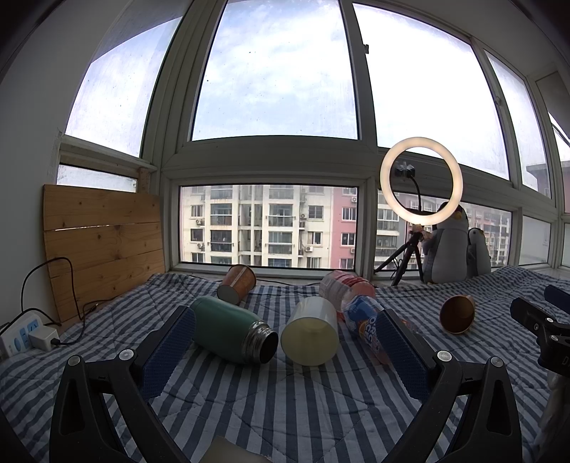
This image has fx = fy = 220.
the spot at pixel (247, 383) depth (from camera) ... 22.2 centimetres
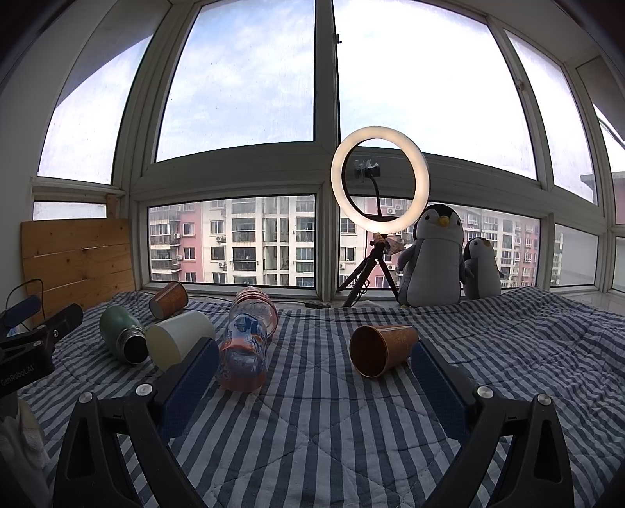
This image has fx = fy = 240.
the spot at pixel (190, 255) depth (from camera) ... 79.0 centimetres
